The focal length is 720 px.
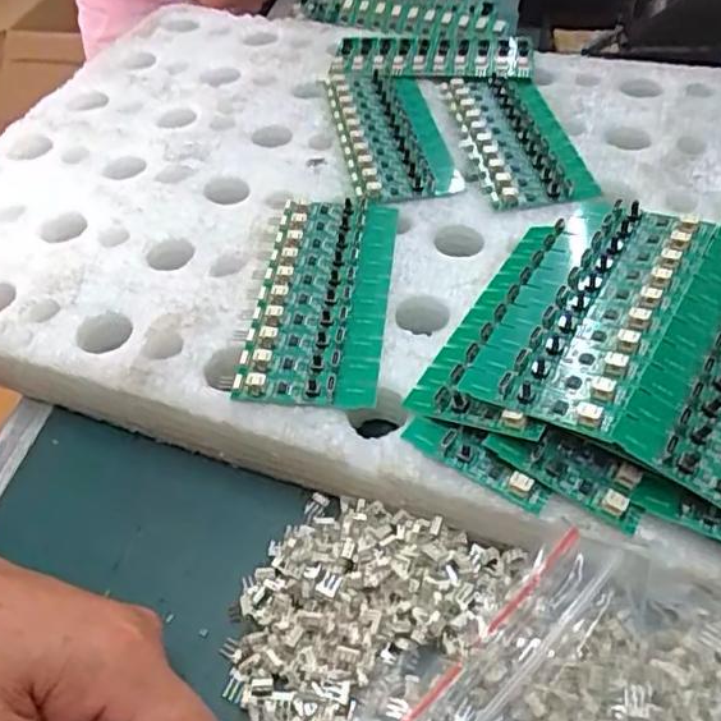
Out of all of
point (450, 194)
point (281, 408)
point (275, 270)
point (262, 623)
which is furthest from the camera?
point (450, 194)

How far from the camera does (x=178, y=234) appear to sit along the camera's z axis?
392 millimetres

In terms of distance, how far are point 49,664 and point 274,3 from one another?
66.7cm

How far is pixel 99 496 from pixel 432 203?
0.757 ft

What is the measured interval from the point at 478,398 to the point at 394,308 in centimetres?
8.1

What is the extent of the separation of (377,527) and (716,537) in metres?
0.125

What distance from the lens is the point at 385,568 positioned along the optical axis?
27.5 cm

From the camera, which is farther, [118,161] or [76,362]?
[118,161]

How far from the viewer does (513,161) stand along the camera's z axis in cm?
42.4

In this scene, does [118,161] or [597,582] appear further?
[118,161]

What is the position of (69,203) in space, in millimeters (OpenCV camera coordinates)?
(-169, -91, 417)

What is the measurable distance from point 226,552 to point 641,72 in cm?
41.1

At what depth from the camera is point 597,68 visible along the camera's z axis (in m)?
0.494

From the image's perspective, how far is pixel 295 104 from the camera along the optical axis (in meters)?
0.482

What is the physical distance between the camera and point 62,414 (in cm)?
35.3

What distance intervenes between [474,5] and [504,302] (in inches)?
14.57

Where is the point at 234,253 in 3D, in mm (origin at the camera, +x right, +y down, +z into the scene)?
(-66, -56, 377)

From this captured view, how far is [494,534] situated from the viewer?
0.283m

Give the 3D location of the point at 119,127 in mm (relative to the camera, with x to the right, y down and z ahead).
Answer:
(-157, -152, 470)

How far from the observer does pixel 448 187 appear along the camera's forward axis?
1.342ft

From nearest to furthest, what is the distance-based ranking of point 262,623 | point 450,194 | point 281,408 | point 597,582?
1. point 597,582
2. point 262,623
3. point 281,408
4. point 450,194

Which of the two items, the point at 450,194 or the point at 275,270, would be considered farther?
the point at 450,194

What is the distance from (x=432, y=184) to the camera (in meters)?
0.409
